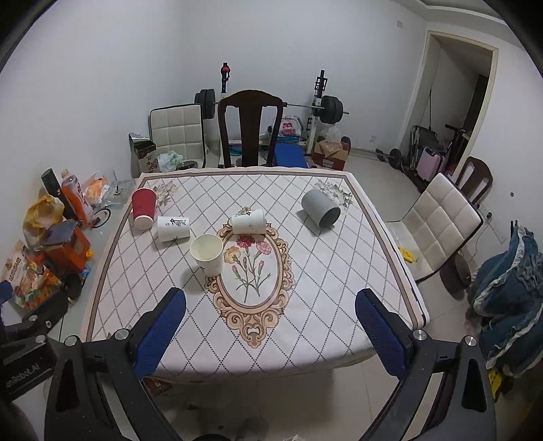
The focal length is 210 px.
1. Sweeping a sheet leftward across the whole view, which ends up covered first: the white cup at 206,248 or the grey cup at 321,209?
The grey cup.
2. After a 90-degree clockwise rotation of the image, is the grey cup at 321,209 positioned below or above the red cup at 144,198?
Below.
